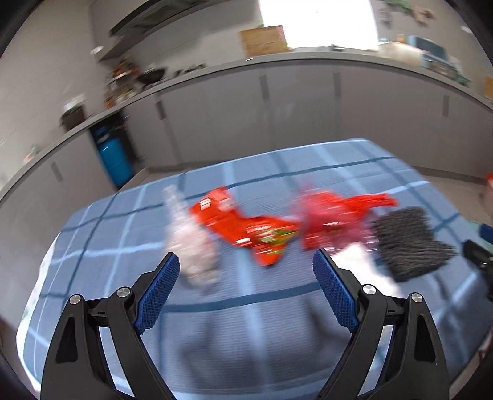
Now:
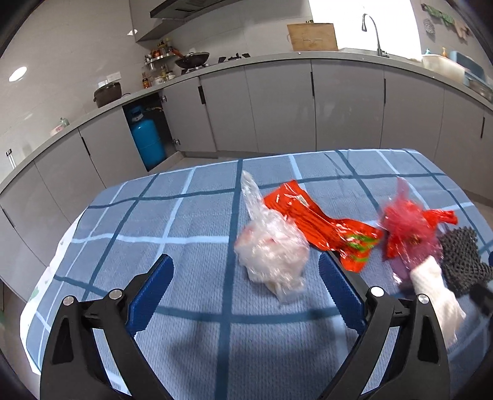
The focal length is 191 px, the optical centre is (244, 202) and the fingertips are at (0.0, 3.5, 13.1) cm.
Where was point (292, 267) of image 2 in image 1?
[201, 262]
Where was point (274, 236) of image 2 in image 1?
[187, 238]
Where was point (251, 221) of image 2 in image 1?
[172, 228]
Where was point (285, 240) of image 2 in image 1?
[195, 240]
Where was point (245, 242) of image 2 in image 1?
[168, 245]
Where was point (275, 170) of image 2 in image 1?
[210, 178]
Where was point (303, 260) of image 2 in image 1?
[211, 256]
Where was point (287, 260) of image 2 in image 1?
[197, 256]
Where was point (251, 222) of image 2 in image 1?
[172, 228]
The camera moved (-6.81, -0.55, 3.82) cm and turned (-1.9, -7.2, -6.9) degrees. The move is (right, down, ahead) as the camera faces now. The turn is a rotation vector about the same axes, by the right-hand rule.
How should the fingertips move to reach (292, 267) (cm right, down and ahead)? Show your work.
Match in image 1: (201, 262)
Lens distortion: too large to triangulate
Depth by eye ≈ 14.2 cm
Right of the camera ≈ 3.8 cm
Down from the camera ≈ 5.2 cm
Offset = (right, down, depth) - fingertips = (3.8, 5.2, 14.2) - (0.0, 3.5, 13.1) = (3.8, 1.7, 1.1) cm
Between the fingers? no
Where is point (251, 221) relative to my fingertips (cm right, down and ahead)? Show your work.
Match in image 1: (172, 228)
Lens distortion: too large to triangulate
Depth by eye ≈ 17.6 cm
Right of the camera = (x - centre x) * depth / focal length = (251 - 244) * 17.6 / 191 = 0.6 cm
Down from the camera = (y - centre y) * depth / focal length = (221 - 202) * 17.6 / 191 = 1.8 cm
Offset = (right, down, depth) - fingertips = (0.6, 1.8, 17.6) - (0.0, 3.5, 13.1) = (0.6, -1.7, 4.5) cm
Between the fingers? no
